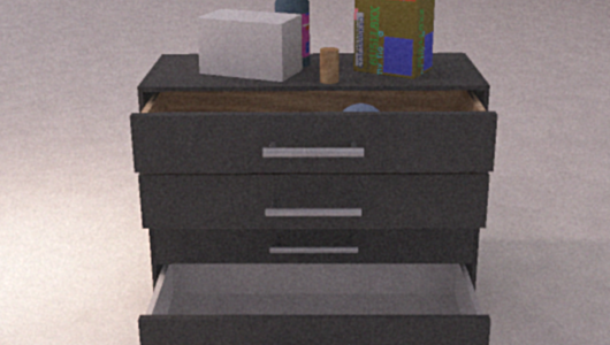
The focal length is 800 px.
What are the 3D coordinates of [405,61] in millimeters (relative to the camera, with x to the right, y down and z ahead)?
(135, -148, 1058)

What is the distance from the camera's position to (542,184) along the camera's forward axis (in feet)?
5.267

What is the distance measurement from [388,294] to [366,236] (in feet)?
0.463

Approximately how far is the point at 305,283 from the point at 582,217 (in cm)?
57.8

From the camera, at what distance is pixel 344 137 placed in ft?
3.148

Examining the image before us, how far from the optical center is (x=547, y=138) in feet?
6.100

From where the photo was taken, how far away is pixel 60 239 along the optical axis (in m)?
1.393

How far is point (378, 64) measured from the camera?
1080 millimetres

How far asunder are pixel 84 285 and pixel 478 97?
0.663 meters

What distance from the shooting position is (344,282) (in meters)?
1.193

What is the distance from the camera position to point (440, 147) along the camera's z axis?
0.963 meters

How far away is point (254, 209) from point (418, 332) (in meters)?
0.256

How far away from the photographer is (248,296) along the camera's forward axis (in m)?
1.197

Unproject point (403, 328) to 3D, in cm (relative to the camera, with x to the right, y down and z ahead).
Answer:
(12.3, 19.4, 100.6)

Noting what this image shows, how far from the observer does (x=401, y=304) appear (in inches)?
46.17

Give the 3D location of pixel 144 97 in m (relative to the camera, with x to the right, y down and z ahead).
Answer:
(-0.213, -0.100, 1.050)

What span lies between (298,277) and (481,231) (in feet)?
1.287
